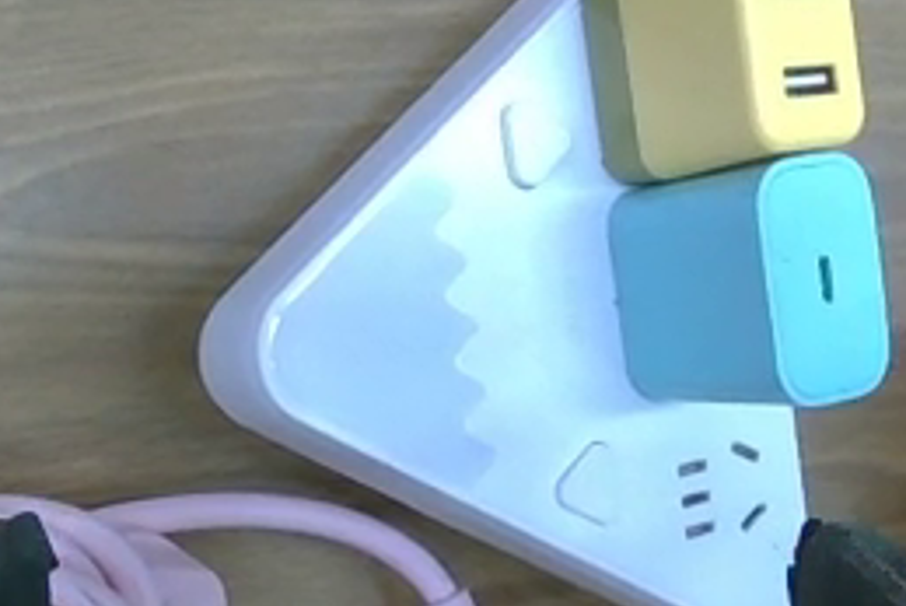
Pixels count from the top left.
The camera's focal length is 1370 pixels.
If you pan a magnifier downward starting at the photo's top edge, which of the light blue charger at (750, 271) or the yellow charger at (725, 61) does it pass over first?
Answer: the yellow charger
For the yellow charger at (725, 61) to be deleted by the crop, which half of the frame should be trimmed off, right or left?
Answer: right
If you faced the camera, which of your ears, right or left, would be farther from the yellow charger at (725, 61)?
Answer: right
